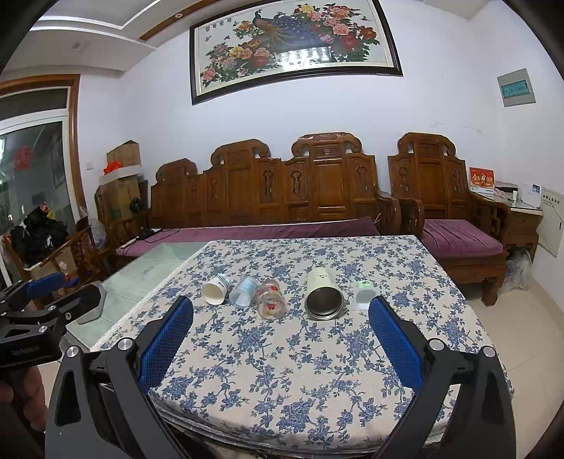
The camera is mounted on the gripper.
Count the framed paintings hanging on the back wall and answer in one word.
One
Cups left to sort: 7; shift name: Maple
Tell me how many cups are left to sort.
7 cups
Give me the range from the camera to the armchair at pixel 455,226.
1.09 m
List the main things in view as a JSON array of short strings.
["table with floral cloth", "cups and containers", "carved wooden sofa", "carved wooden chair", "purple cushions", "framed painting", "cardboard boxes", "glass door", "wall panel", "gripper jaws"]
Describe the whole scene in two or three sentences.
A table covered with a blue and white floral cloth stands in a white-walled room, with five cup-like containers lined up across it. Behind it are a carved dark wooden sofa and a matching chair with purple cushions, below a large framed painting of flowers and a peacock. Black gripper jaws with blue pads reach in from the bottom of the view, and another gripper is partly visible at the left.
